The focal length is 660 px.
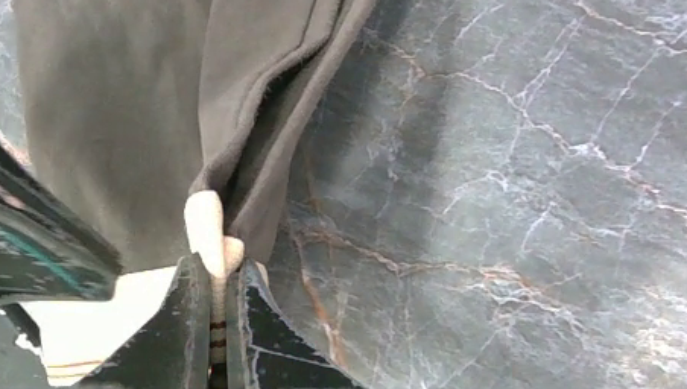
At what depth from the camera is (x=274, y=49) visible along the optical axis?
0.675 feet

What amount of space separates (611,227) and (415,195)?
0.050 meters

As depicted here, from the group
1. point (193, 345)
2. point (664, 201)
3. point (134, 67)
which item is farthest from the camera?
point (134, 67)

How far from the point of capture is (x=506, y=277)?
18.7 centimetres

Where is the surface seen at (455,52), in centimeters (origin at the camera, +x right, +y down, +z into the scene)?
(3.1, -4.0, 19.5)

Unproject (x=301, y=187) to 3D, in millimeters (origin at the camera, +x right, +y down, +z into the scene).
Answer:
(-14, -2, 208)

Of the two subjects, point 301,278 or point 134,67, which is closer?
point 301,278

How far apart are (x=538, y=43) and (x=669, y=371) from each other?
0.291 feet

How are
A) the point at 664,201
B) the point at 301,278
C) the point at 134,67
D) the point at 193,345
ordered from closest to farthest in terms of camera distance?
the point at 193,345, the point at 664,201, the point at 301,278, the point at 134,67

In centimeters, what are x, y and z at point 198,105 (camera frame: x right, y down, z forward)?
(-5.0, -3.0, 21.9)

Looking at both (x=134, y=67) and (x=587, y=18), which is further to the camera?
(x=134, y=67)

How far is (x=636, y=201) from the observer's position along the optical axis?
0.178 metres

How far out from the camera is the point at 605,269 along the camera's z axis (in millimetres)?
180

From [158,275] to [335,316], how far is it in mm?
58

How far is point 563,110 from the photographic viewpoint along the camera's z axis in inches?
7.28

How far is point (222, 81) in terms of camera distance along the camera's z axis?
21.4cm

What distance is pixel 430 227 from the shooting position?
7.65 inches

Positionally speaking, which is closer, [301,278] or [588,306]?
[588,306]

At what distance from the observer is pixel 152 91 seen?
0.224 metres

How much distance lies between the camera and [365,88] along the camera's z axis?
0.203 m

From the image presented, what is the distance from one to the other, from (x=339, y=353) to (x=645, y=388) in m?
0.079

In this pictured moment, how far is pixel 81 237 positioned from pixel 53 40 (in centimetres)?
10.0
